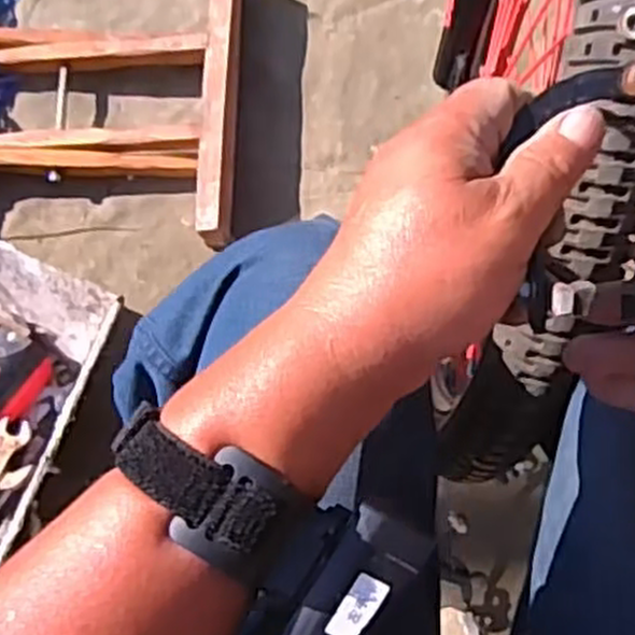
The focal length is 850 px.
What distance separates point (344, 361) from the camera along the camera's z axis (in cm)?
27.9

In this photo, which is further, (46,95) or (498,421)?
(46,95)

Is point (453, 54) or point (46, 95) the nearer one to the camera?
point (453, 54)

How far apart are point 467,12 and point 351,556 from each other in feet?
1.357

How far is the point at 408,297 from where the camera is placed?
280mm

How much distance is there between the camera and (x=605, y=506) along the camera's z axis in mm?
401

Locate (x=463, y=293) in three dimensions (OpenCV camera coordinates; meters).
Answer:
(0.049, -0.008, 0.283)

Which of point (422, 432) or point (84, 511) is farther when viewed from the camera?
point (422, 432)

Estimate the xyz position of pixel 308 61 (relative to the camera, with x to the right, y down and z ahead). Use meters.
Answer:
(-0.009, -0.276, 0.952)

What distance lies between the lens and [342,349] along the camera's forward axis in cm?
27.9

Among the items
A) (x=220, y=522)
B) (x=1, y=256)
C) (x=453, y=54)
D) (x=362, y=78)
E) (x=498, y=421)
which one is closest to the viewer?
(x=220, y=522)

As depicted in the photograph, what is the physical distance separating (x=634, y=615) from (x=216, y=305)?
0.244m

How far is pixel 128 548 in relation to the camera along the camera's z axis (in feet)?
0.868

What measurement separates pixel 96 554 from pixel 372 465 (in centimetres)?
15.9

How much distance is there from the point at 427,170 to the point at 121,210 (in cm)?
68.9

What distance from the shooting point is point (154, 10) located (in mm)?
988

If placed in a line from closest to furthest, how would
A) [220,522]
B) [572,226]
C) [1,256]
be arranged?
[220,522] < [572,226] < [1,256]

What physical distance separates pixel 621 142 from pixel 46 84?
75.7 cm

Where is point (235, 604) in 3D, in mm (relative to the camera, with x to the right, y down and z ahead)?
(-29, 100, 289)

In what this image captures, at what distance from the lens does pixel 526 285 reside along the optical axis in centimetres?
30.6

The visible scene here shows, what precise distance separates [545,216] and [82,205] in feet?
2.384

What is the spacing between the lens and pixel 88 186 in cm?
93.1

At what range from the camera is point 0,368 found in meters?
0.847
